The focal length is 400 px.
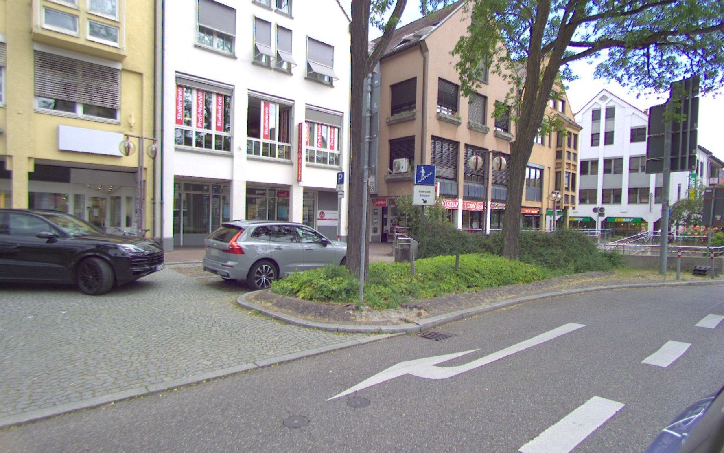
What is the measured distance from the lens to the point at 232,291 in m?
9.41

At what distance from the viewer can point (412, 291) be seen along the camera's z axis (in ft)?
26.1

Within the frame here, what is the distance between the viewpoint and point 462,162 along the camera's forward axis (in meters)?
25.1

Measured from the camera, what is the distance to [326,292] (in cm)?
724

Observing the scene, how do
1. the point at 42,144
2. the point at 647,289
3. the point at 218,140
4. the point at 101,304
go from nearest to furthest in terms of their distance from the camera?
1. the point at 101,304
2. the point at 647,289
3. the point at 42,144
4. the point at 218,140

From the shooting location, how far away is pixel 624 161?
46.4 m

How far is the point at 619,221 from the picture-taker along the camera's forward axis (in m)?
55.9

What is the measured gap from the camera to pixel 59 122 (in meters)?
13.7

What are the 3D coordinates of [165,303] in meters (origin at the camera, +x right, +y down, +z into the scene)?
(-3.89, 1.46, 7.86)

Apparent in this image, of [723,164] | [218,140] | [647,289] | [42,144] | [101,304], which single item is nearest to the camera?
[101,304]

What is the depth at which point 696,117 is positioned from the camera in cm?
1338

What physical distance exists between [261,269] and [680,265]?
15.1 meters

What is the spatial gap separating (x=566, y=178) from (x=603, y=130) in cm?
1911

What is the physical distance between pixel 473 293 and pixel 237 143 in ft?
44.2

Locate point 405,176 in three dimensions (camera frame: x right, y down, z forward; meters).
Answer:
(2.51, -2.80, 23.75)

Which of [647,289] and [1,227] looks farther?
[647,289]

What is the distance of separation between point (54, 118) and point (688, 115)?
20.2 m

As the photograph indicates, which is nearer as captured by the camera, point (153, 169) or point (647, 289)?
point (647, 289)

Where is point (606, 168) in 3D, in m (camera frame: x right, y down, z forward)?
(28.36, -6.42, 47.67)

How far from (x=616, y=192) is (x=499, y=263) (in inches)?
1775

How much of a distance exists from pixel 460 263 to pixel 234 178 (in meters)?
11.8

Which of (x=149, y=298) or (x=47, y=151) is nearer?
(x=149, y=298)

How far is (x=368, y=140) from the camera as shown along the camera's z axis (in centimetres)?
693
